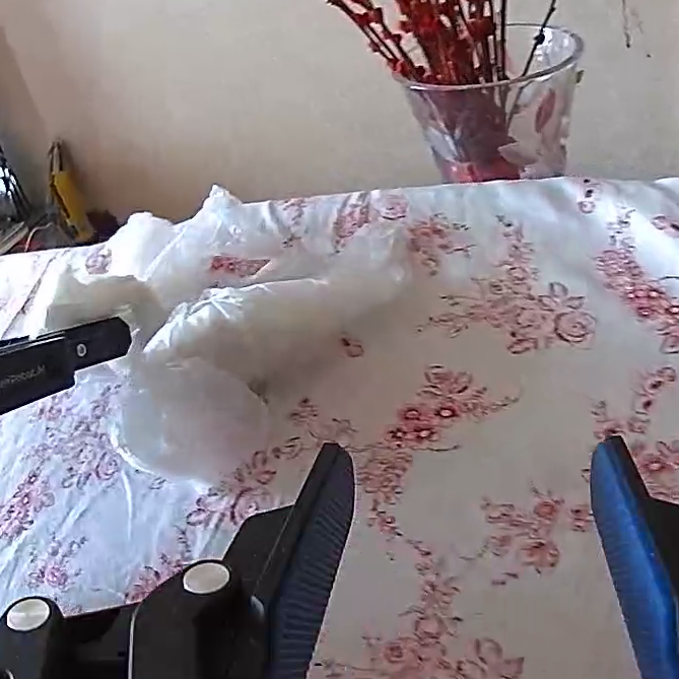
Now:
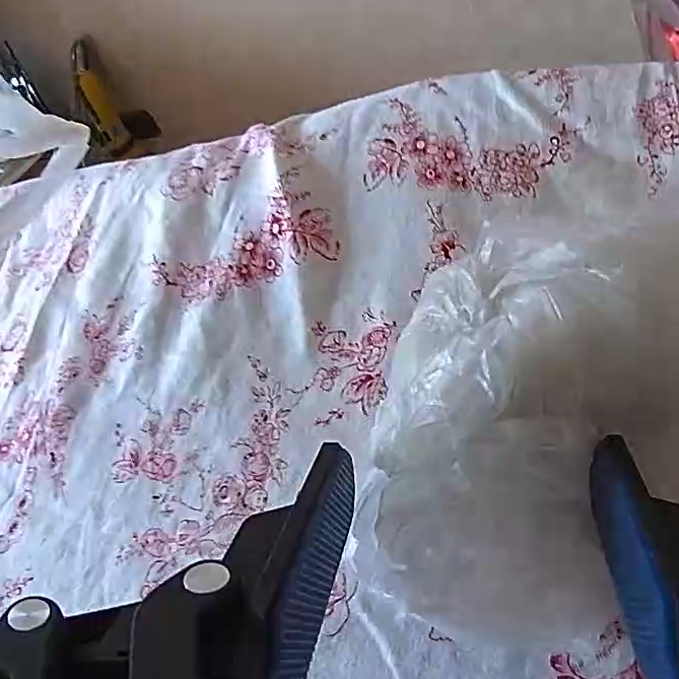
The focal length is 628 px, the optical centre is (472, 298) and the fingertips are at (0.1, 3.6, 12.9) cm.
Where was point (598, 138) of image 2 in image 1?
[309, 242]
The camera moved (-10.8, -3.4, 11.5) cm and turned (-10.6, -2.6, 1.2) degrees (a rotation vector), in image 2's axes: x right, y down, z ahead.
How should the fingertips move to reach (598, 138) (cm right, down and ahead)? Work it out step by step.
Match in image 1: (309, 242)
Lens distortion: small
Without the rotation = (309, 242) rotated by (10.6, 2.6, -1.2) degrees = (332, 126)
Disparity in x = 332 - 598 = -266 px
Pixels from centre = 332 - 472 = -140 px
Depth = (focal length * move right - pixels from centre * move ahead) / disparity = (628 * (-10.8) - (-140) * 11.5) / (-266) = (-6782.4 - (-1610)) / (-266) = -5172.4 / (-266) = 19.4 cm
Right of the camera: about 4.0 cm
Down from the camera: about -5.1 cm
Offset = (right, down, depth) - fingertips = (4.0, -5.1, 19.4) - (0.1, 3.6, 12.9) = (3.9, -8.7, 6.5) cm
Between the fingers? no
